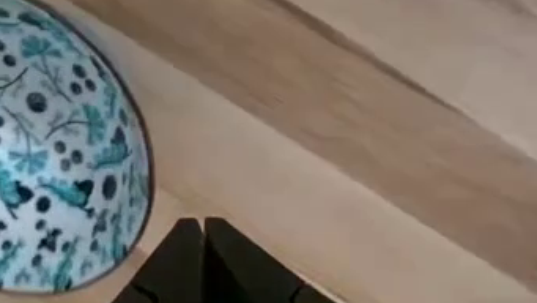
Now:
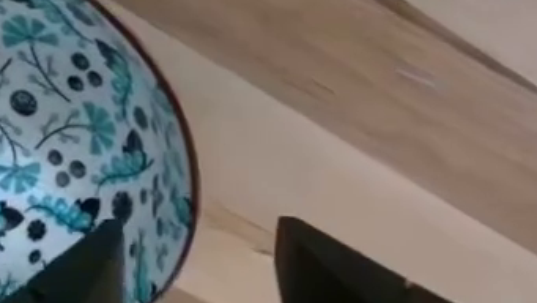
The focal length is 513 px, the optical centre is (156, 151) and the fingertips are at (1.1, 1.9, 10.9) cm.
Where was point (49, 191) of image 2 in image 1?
[54, 174]
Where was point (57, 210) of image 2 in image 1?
[60, 189]
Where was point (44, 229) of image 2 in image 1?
[49, 204]
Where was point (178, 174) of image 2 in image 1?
[141, 160]
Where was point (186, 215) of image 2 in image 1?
[146, 191]
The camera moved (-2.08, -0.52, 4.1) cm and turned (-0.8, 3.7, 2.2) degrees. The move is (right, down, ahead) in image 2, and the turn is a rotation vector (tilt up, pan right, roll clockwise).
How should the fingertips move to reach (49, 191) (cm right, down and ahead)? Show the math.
Match in image 1: (54, 174)
Lens distortion: small
With the camera's turn undone = (54, 174) rotated by (0.8, -3.7, -2.2) degrees = (20, 172)
Disparity in x = 20 - 49 = -29 px
Pixels from centre = 20 - 156 = -136 px
Depth = (focal length * move right - pixels from centre * move ahead) / disparity = (513 * (-2.08) - (-136) * 4.1) / (-29) = (-1067.04 - (-557.6)) / (-29) = -509.44 / (-29) = 17.6 cm
Right of the camera = (x - centre x) * depth / focal length = (49 - 156) * 17.6 / 513 = -3.7 cm
Down from the camera = (y - centre y) * depth / focal length = (191 - 151) * 17.6 / 513 = 1.4 cm
Offset = (right, down, depth) - fingertips = (-3.7, 1.4, 17.6) - (1.1, 1.9, 10.9) = (-4.8, -0.5, 6.7) cm
Between the fingers? no
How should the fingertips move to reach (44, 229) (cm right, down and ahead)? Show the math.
Match in image 1: (49, 204)
Lens distortion: small
With the camera's turn undone = (49, 204) rotated by (0.8, -3.7, -2.2) degrees = (16, 202)
Disparity in x = 16 - 44 = -28 px
Pixels from centre = 16 - 156 = -140 px
Depth = (focal length * move right - pixels from centre * move ahead) / disparity = (513 * (-2.08) - (-140) * 4.1) / (-28) = (-1067.04 - (-574)) / (-28) = -493.04 / (-28) = 17.6 cm
Right of the camera = (x - centre x) * depth / focal length = (44 - 156) * 17.6 / 513 = -3.8 cm
Down from the camera = (y - centre y) * depth / focal length = (229 - 151) * 17.6 / 513 = 2.7 cm
Offset = (right, down, depth) - fingertips = (-3.8, 2.7, 17.6) - (1.1, 1.9, 10.9) = (-4.9, 0.8, 6.7) cm
Between the fingers? no
